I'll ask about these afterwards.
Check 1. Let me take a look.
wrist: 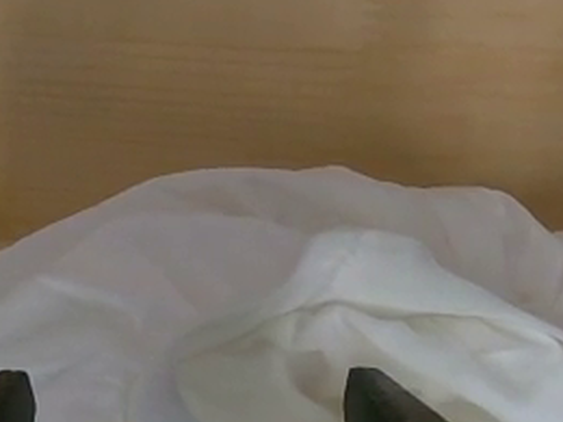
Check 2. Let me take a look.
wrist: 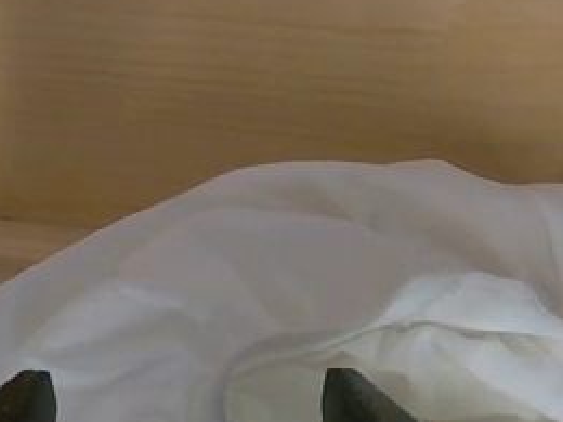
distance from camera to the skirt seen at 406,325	18.1 centimeters
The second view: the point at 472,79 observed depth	24.0 centimeters
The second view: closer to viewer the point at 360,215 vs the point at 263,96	The point at 360,215
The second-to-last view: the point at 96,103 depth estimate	24.9 centimeters
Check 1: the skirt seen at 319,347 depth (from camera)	18.7 centimeters
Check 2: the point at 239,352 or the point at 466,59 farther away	The point at 466,59
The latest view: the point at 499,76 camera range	24.0 centimeters
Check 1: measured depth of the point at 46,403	17.1 centimeters
